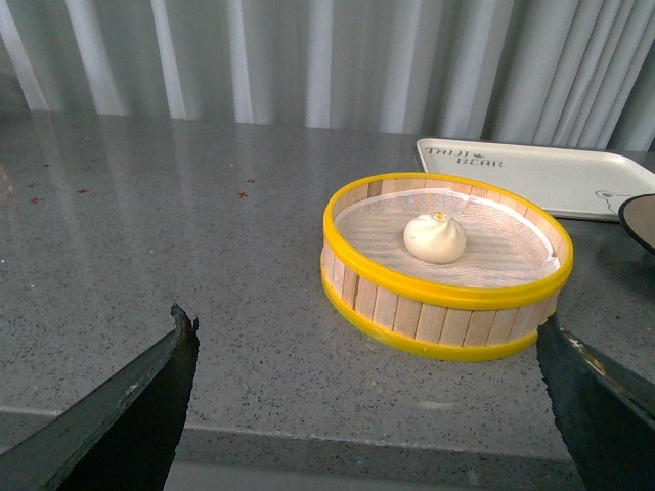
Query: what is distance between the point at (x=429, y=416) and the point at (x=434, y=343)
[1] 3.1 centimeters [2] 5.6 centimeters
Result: [2]
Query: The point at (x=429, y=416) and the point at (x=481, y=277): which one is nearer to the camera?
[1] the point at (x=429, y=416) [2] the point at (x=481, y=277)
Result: [1]
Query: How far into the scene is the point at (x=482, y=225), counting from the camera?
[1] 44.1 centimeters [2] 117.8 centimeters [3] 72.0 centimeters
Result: [1]
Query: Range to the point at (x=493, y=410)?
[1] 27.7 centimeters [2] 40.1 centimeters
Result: [1]
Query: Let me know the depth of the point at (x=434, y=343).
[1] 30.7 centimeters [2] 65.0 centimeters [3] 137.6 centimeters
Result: [1]
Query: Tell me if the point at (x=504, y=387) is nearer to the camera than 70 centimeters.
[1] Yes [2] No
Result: [1]
